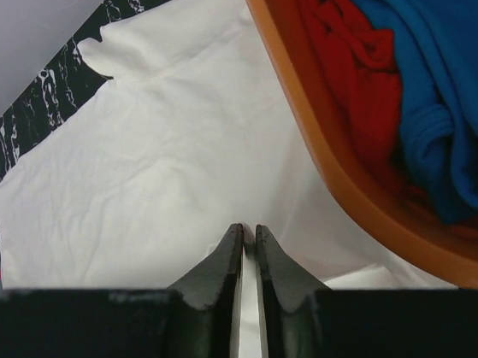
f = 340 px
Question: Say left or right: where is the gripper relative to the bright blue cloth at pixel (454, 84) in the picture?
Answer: left

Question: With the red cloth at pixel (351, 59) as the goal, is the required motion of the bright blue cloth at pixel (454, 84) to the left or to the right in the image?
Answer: left

